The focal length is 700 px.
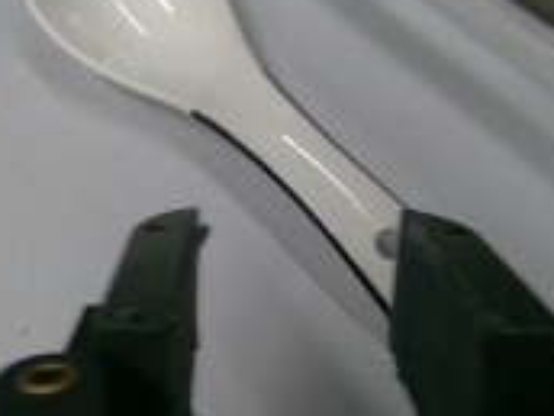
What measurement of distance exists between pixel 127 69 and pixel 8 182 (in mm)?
38

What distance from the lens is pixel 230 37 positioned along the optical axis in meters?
0.168

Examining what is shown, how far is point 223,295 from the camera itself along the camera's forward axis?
14.0cm

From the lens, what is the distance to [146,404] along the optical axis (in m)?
0.067

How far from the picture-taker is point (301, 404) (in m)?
0.128

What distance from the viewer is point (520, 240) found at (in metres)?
0.141

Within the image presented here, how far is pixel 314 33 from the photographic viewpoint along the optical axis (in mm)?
170

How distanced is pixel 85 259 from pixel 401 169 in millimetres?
69

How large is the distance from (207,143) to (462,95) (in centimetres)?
5.7

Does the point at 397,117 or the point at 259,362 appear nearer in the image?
the point at 259,362

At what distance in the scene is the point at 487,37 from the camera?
0.542 feet

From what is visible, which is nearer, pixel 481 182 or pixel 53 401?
pixel 53 401

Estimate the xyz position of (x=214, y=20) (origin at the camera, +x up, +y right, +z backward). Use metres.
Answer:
(0.045, -0.016, -0.170)

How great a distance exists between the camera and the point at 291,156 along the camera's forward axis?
15.4cm

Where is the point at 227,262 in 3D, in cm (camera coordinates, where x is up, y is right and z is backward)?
(-1.1, -1.0, -14.3)

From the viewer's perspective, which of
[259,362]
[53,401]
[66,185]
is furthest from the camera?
[66,185]

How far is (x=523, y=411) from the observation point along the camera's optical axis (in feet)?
0.225

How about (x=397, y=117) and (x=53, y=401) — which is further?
(x=397, y=117)

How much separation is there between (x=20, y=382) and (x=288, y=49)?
120 millimetres

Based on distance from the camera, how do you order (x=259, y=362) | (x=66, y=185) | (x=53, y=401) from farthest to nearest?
(x=66, y=185) > (x=259, y=362) > (x=53, y=401)

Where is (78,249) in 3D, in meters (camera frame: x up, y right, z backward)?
(-0.009, -0.042, -0.147)

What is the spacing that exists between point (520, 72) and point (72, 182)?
0.103m
